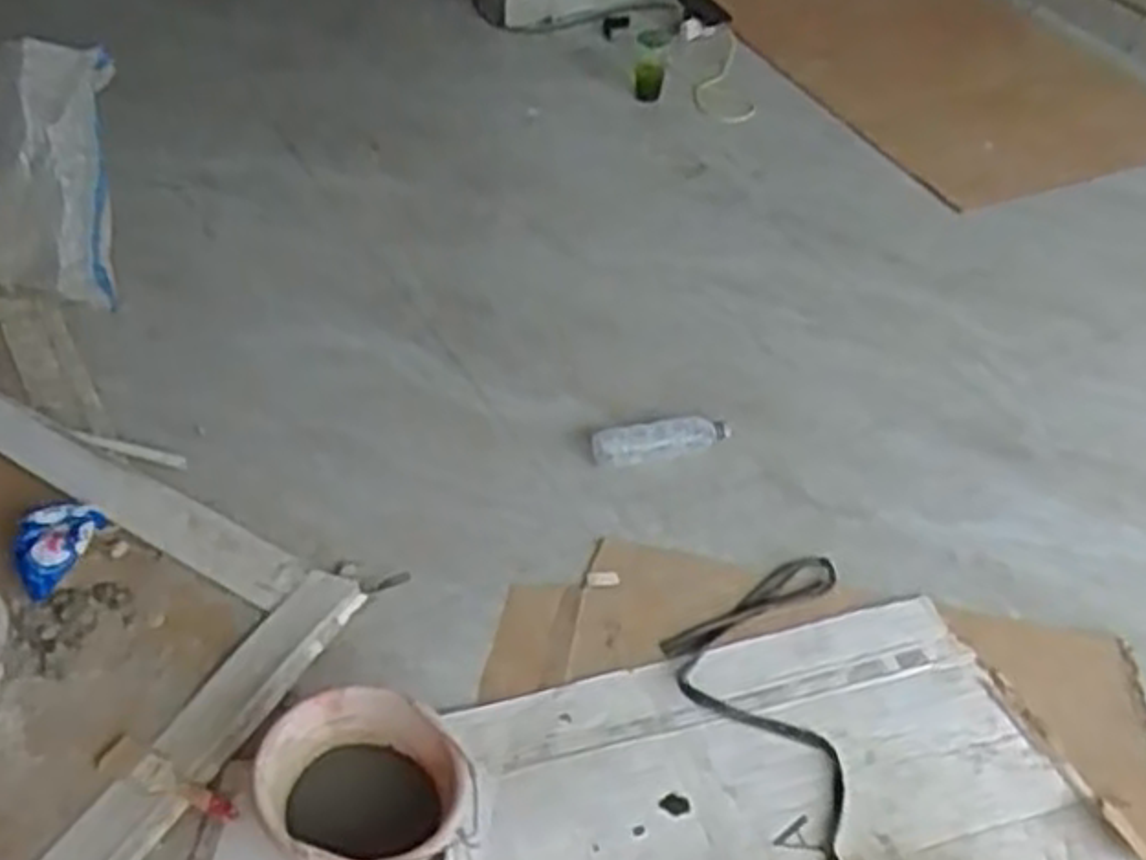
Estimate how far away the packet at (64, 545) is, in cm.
183.3
